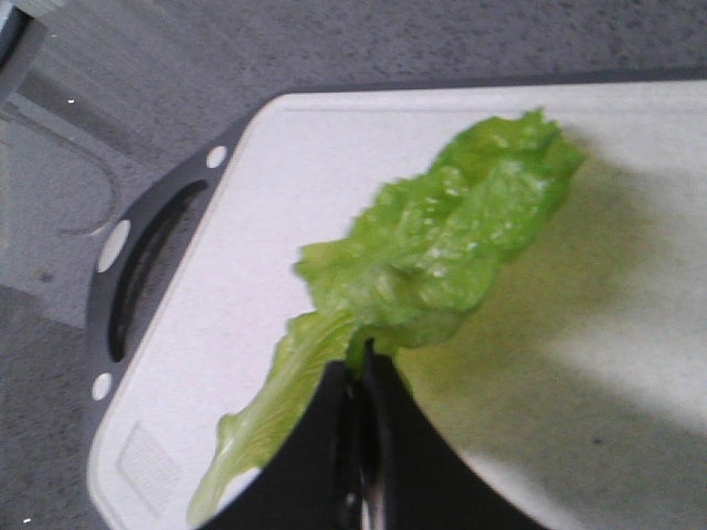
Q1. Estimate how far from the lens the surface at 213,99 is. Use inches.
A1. 14.9

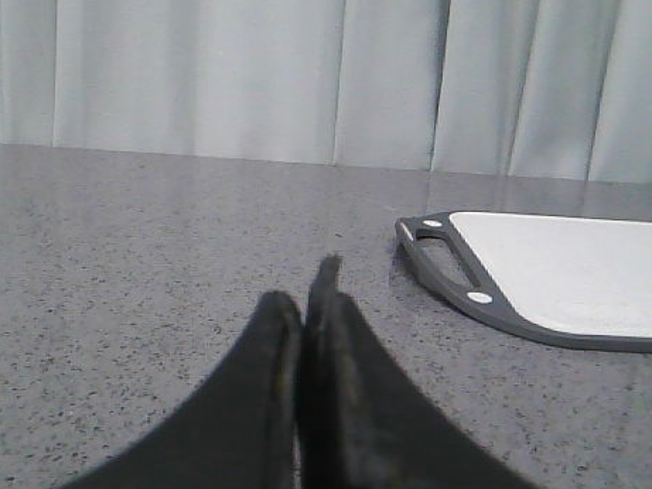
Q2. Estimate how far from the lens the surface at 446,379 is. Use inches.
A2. 14.1

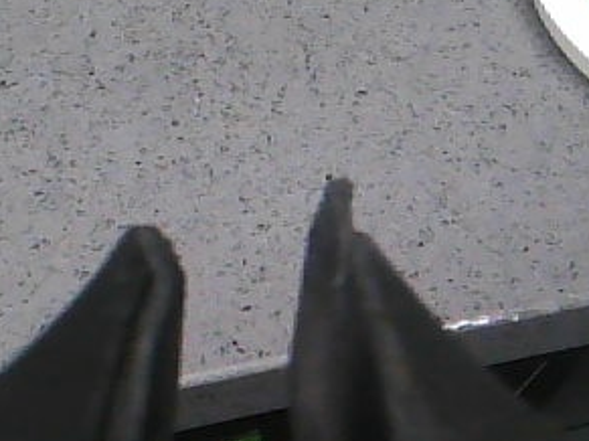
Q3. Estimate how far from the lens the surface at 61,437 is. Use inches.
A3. 2.9

